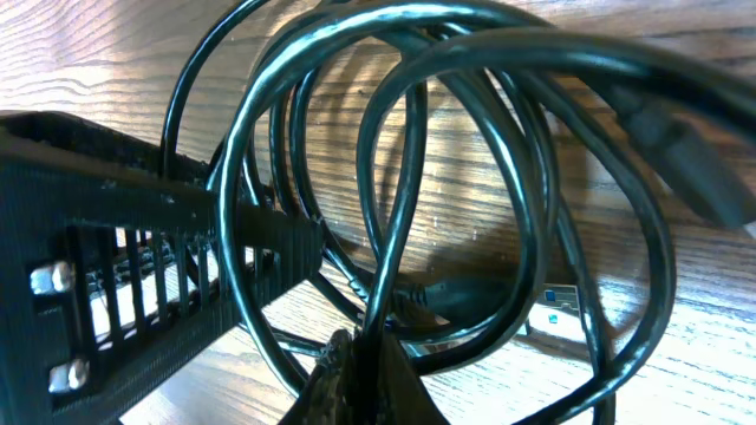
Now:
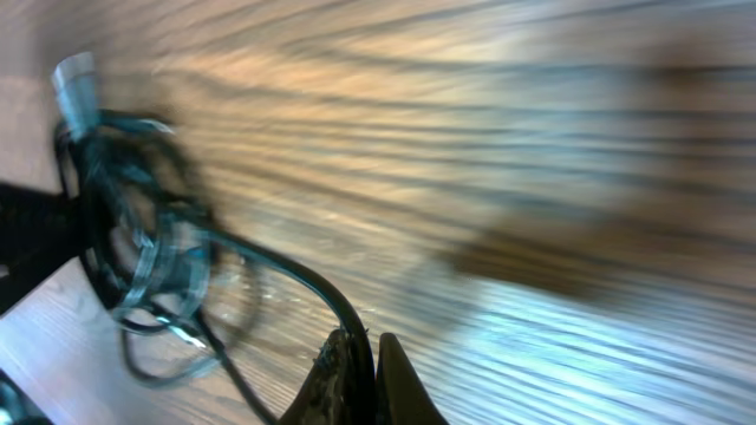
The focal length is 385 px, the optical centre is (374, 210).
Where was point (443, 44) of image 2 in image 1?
out of view
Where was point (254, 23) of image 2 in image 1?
out of view
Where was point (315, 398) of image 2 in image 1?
on the gripper
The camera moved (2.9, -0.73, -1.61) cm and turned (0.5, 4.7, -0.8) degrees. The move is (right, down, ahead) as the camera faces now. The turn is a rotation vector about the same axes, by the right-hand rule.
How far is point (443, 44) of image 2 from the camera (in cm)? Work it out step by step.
Same point in image 1: out of view, so can't triangulate
Depth by eye ≈ 9.5 cm
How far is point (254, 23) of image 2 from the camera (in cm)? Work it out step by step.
Same point in image 1: out of view, so can't triangulate
Depth by eye ≈ 12.4 cm
